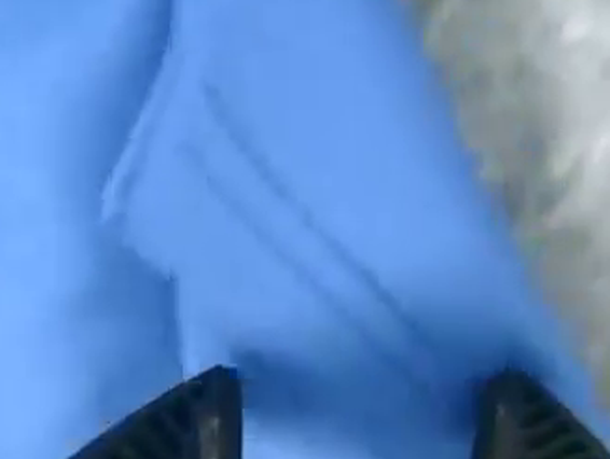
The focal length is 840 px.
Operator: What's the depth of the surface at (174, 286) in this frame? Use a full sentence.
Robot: From the lens, the surface at (174, 286) is about 132 mm away.
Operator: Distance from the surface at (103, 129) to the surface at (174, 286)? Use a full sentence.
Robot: The actual distance between the surface at (174, 286) and the surface at (103, 129) is close to 26 mm.
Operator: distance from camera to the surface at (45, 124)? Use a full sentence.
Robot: The estimated depth of the surface at (45, 124) from the camera is 127 mm.
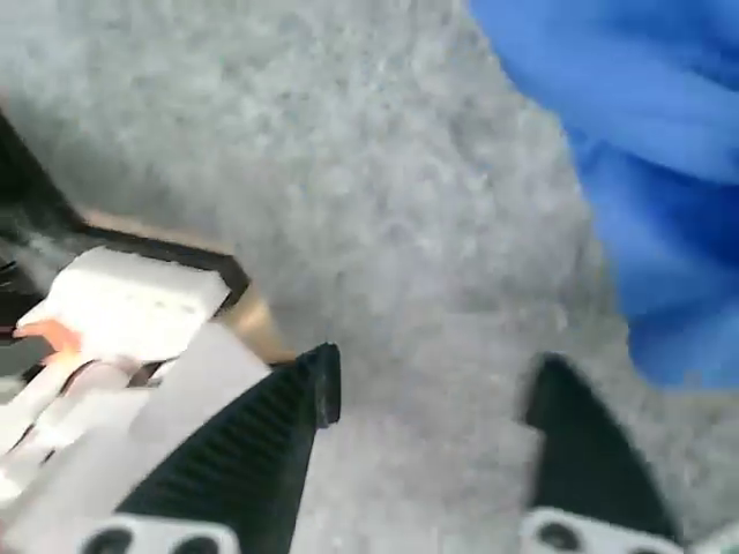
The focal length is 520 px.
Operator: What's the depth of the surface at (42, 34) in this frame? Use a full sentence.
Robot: From the lens, the surface at (42, 34) is about 148 mm away.
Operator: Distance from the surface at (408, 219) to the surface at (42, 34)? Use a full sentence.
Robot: The actual distance between the surface at (42, 34) and the surface at (408, 219) is close to 117 mm.
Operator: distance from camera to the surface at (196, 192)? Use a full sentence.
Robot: The estimated depth of the surface at (196, 192) from the camera is 167 mm.
